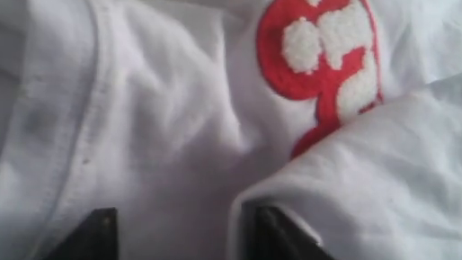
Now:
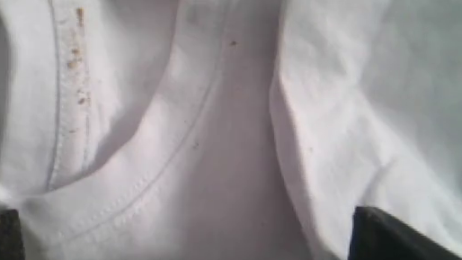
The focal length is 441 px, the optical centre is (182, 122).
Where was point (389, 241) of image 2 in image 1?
on the gripper
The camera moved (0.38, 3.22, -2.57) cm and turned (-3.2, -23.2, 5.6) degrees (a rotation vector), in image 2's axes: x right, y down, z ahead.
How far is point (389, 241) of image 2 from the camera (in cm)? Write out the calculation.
Same point in image 1: it moves with the camera, so can't triangulate
Estimated depth ≈ 9.9 cm
